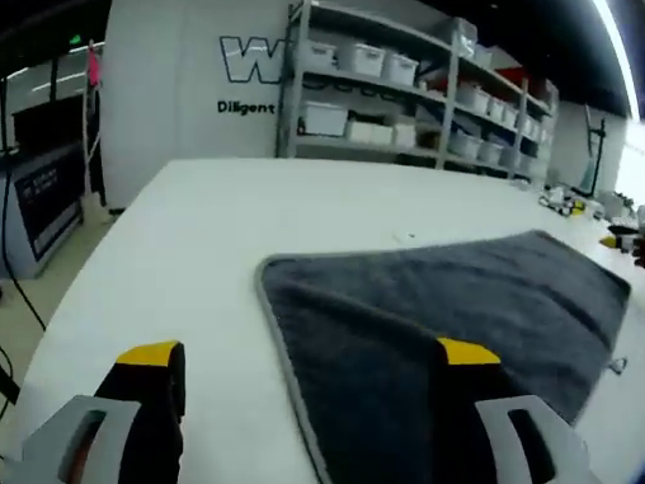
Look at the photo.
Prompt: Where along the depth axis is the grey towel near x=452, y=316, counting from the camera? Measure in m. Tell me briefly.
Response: Somewhere near 0.24 meters.

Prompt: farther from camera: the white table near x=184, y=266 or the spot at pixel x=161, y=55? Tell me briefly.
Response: Probably the spot at pixel x=161, y=55.

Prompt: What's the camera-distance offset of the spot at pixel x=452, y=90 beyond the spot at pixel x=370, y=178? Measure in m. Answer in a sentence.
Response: The spot at pixel x=452, y=90 sits 1.30 meters further back.

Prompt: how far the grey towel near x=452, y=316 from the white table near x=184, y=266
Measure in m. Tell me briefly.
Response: Around 0.29 meters, point to point.

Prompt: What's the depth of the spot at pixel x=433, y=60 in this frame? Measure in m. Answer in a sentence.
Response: Its depth is about 2.40 meters.

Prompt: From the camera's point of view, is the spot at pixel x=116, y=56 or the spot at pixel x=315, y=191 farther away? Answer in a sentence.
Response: My answer is the spot at pixel x=116, y=56.

